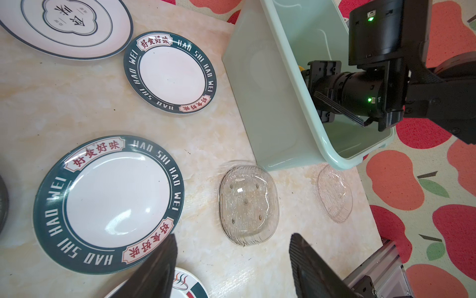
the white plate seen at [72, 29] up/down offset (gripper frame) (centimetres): up by 12.7
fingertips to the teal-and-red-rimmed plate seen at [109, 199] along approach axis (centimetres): 13.4
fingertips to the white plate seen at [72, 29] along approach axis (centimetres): 28.5
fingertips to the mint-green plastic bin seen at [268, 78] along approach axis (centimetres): 26.5
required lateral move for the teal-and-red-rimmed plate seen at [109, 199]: left
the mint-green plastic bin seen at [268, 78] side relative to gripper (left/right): right
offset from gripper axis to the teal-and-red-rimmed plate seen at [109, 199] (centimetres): left by 18.7, down by 9.4
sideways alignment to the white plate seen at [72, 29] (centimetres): left by 27.8
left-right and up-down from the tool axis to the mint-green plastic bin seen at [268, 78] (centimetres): right by 6.7, up by 5.4
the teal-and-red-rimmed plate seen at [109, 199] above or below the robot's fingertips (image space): above
